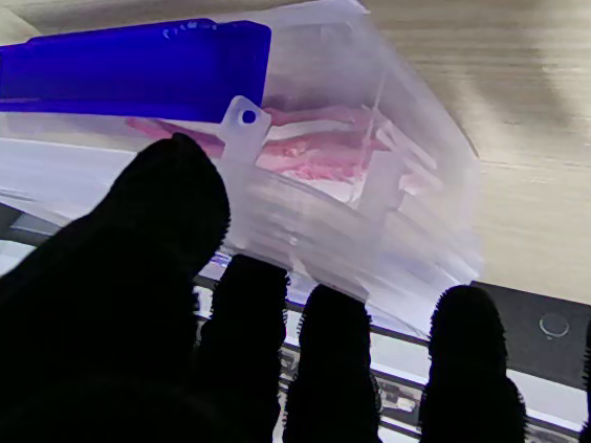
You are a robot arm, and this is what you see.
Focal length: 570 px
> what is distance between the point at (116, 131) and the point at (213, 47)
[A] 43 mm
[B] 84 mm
A
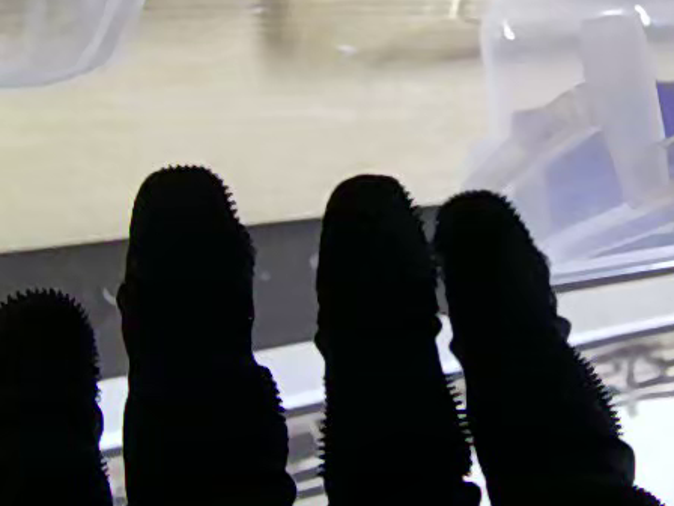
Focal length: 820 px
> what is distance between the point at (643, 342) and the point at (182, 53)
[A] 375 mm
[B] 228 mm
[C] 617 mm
A
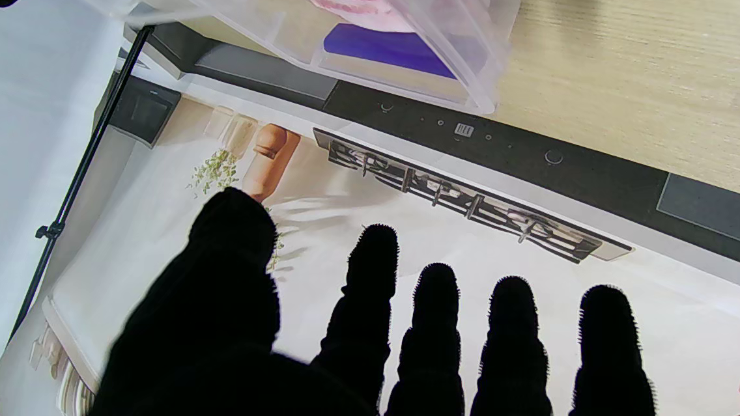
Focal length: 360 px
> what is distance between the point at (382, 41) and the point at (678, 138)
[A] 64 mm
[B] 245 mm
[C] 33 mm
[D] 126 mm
B
